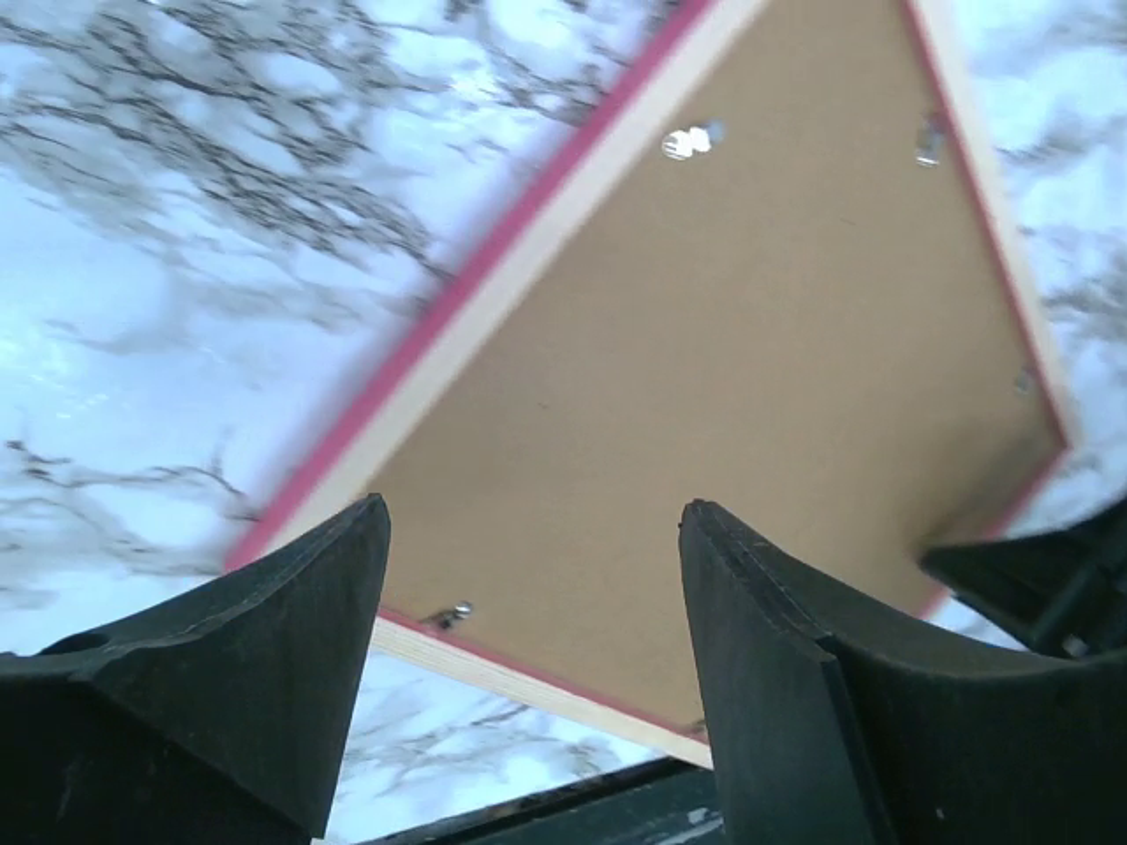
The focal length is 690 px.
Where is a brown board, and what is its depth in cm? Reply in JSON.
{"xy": [772, 333], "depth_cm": 31.8}
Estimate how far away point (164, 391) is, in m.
0.21
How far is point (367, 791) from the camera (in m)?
0.33
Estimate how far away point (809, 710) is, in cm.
7.5
